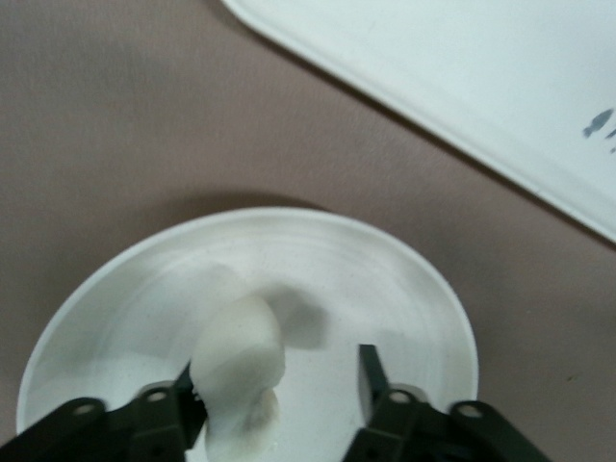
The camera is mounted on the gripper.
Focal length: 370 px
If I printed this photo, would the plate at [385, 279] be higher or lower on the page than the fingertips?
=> higher
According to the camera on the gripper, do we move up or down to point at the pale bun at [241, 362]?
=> up
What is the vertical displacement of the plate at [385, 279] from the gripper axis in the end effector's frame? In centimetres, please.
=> 4.1cm up
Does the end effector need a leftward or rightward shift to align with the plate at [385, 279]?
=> right
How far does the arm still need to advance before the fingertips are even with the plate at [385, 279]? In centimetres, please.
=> 1.1cm
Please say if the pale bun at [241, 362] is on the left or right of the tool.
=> left
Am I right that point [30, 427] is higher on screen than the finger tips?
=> no
